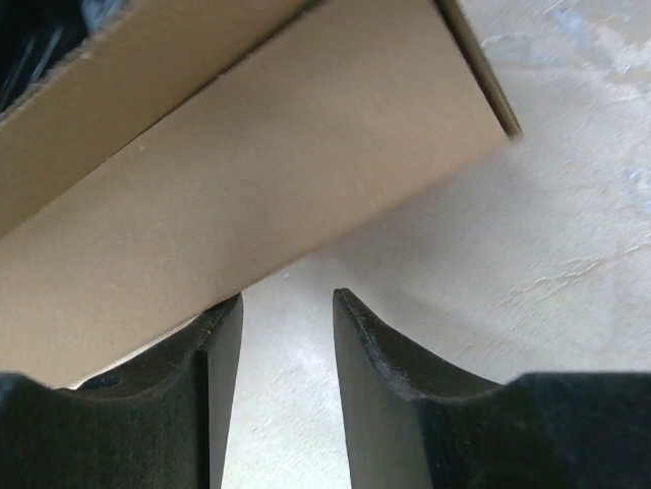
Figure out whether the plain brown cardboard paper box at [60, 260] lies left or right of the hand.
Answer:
left
